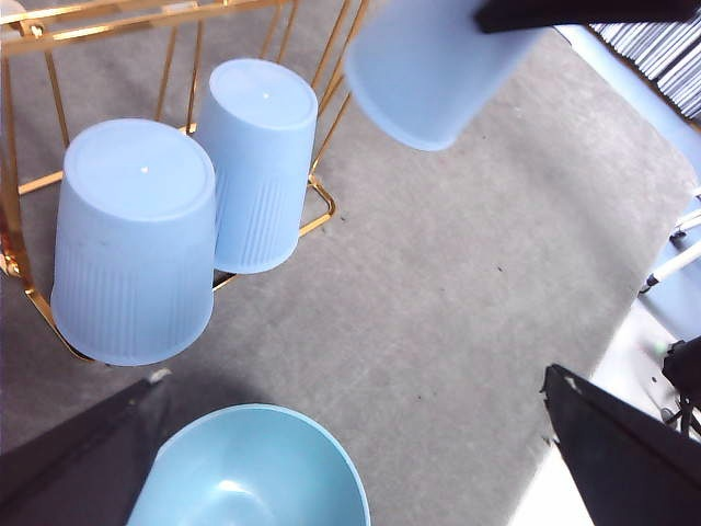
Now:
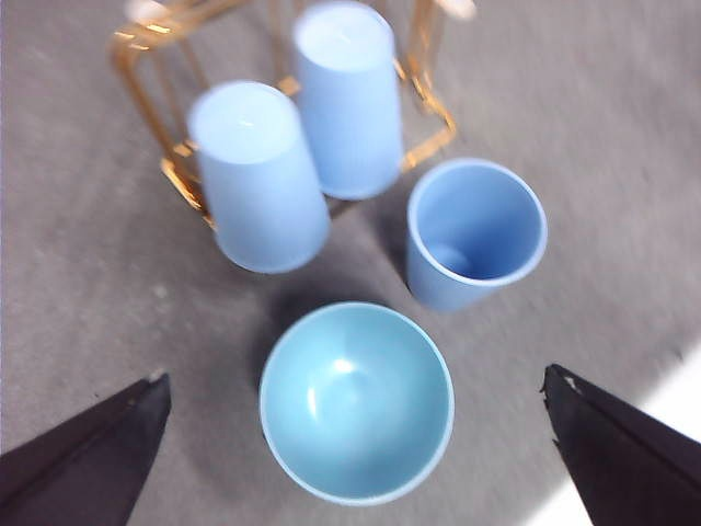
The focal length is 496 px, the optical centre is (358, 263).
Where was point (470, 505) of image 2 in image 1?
out of view
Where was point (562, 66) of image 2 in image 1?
[425, 163]
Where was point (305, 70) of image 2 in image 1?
[215, 121]
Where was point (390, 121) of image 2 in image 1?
[297, 191]
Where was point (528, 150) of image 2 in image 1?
[403, 237]
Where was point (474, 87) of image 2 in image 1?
[351, 170]
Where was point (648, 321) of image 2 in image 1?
[519, 408]
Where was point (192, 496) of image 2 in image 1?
out of view
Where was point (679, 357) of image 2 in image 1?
[547, 443]
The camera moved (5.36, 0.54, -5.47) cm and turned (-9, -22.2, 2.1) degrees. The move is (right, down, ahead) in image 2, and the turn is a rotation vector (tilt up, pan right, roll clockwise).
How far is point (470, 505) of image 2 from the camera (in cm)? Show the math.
Same point in image 1: out of view, so can't triangulate
Estimated depth: about 34.3 cm
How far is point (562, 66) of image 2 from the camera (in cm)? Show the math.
Same point in image 1: (425, 163)
Lens distortion: small
Without the rotation = (425, 163) rotated by (9, 22.2, -2.1) degrees = (647, 49)
Shift in x = 647 - 562 = 85 px
Pixels from centre = 647 - 358 = 289 px
Depth = (focal length * move right - pixels from centre * move ahead) / shift = (496 * 5.36 - 289 * (-5.47)) / 85 = (2658.56 - (-1580.83)) / 85 = 4239.39 / 85 = 49.9 cm
